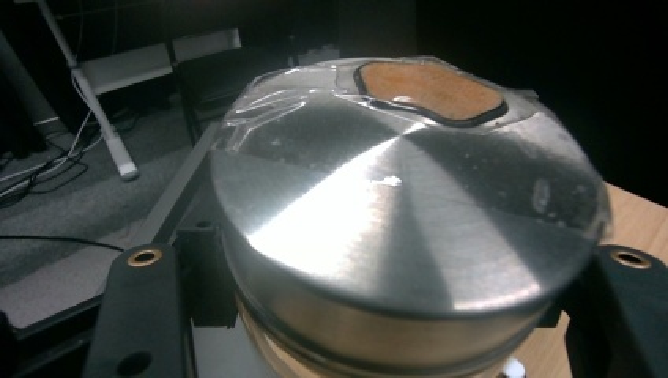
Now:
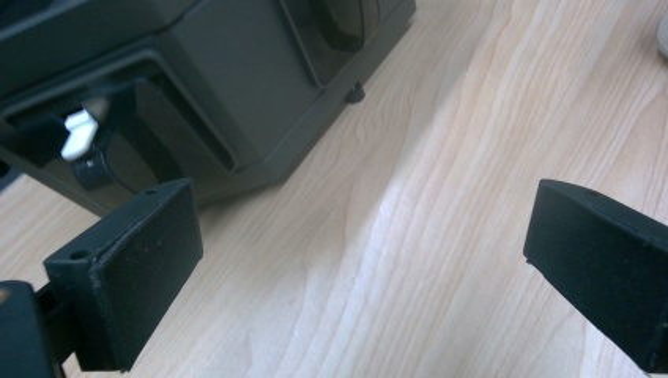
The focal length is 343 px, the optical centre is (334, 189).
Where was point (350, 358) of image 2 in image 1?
out of view
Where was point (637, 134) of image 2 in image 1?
out of view
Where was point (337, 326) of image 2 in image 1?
out of view
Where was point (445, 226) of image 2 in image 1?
out of view
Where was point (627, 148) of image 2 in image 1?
out of view
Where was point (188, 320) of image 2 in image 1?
out of view
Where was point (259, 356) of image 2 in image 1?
out of view
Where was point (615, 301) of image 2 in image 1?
on the gripper
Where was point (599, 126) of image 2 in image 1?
out of view
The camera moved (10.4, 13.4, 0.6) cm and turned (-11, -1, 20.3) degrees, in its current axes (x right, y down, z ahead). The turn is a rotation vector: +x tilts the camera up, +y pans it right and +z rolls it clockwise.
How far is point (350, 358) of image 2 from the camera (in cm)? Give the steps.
Same point in image 1: out of view, so can't triangulate
Depth by eye ≈ 17.6 cm
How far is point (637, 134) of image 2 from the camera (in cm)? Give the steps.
Same point in image 1: out of view, so can't triangulate
Depth by eye ≈ 20.1 cm
